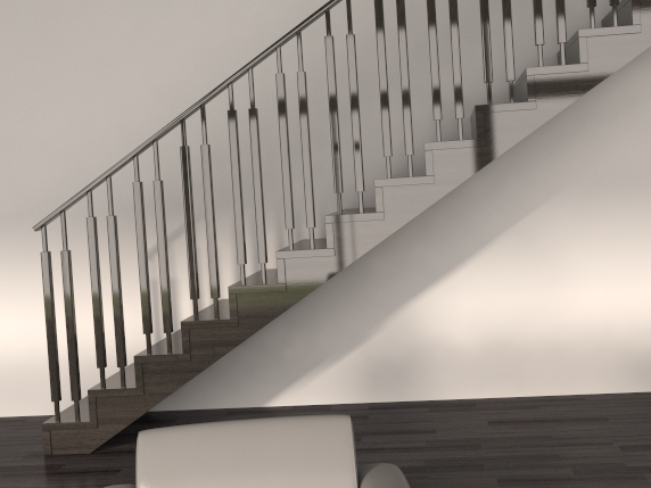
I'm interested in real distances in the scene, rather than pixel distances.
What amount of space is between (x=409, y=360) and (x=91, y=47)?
286 centimetres

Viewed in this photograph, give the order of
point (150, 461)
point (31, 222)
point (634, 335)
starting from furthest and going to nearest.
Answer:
point (31, 222) > point (634, 335) > point (150, 461)

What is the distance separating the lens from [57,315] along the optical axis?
261 inches

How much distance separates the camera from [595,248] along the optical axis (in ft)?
20.3

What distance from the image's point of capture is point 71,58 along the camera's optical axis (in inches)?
256

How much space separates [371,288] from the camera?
6.38m

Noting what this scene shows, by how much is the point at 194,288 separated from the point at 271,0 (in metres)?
2.00

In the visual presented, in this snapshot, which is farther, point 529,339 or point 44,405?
point 44,405

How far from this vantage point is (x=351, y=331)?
6.41 metres

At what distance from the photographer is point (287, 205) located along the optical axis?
5.41 m

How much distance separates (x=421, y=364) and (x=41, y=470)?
7.78 feet

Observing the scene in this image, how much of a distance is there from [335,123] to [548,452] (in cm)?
201

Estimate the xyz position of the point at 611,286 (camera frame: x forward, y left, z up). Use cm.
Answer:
(620, -176, -26)

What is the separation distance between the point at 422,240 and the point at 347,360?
2.95 feet

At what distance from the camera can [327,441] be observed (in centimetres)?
299

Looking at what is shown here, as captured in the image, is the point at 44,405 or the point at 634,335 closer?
the point at 634,335

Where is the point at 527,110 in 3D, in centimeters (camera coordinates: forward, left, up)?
(522, -105, 69)

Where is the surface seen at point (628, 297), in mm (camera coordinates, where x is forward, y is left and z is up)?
(6189, -1867, -329)

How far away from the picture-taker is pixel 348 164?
20.8ft

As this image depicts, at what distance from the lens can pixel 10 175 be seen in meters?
6.61

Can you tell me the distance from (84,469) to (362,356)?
1.91 m

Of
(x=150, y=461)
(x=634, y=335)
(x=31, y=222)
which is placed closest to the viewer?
(x=150, y=461)

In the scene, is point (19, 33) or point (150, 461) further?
point (19, 33)
